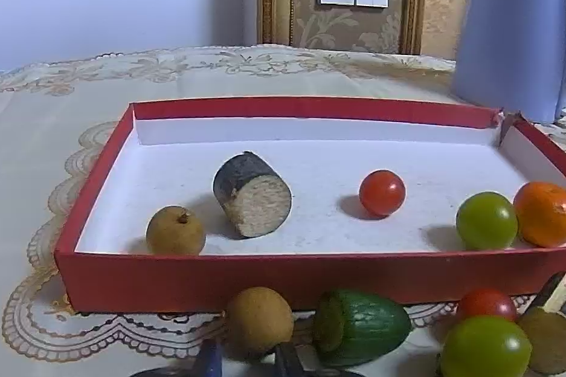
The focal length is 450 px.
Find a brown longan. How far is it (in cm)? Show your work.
Pixel: (260, 321)
Edges: (225, 337), (289, 306)
Size in pixels = sqrt((289 - 225)^2 + (337 - 306)^2) = 71 px
Actual size: about 2.6 cm
Depth = focal length * actual size / size in pixels = 450 * 2.6 / 71 = 16.5 cm
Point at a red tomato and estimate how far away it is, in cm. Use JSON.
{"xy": [485, 304], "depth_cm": 16.5}
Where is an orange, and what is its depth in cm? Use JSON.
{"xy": [545, 214], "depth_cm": 21.5}
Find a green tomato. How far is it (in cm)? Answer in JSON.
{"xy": [483, 356], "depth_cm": 13.7}
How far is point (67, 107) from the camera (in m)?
0.413
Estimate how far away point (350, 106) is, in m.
0.323
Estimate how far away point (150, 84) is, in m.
0.466
